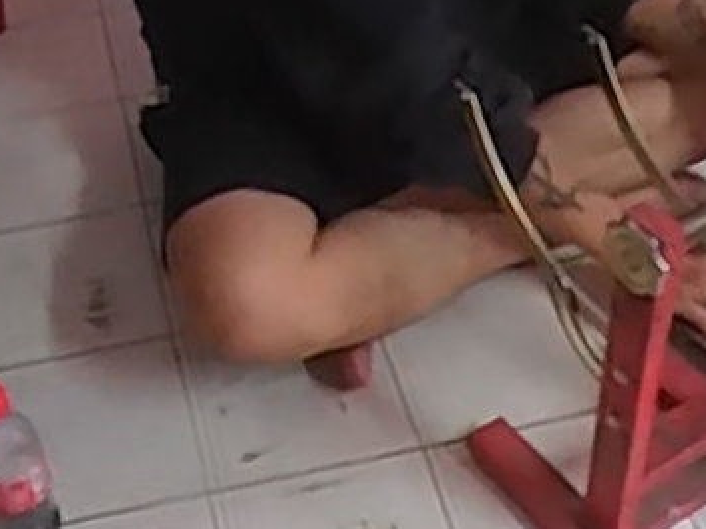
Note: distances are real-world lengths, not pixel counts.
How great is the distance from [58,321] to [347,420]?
41.1 centimetres

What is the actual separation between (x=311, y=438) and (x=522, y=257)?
30.6 centimetres

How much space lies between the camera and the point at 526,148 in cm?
135.9

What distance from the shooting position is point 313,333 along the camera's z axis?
1.279 meters

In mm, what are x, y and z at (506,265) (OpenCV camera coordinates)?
(161, 0, 1484)

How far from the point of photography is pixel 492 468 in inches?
52.68

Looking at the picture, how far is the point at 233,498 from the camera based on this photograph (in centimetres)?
134.4

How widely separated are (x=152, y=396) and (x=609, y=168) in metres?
0.546

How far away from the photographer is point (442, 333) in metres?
1.411

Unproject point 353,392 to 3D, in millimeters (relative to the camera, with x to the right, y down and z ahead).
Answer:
(-1, 130, 1419)

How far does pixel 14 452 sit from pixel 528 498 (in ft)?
1.536

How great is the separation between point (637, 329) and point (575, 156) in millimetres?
502

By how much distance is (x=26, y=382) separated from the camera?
1.465m

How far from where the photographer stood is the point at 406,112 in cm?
134.2

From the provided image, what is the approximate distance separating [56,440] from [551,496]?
1.616 feet

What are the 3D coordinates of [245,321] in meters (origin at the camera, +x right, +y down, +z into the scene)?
(-0.095, 0.050, 1.212)

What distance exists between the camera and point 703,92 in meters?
1.470

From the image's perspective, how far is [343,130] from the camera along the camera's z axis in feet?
4.498
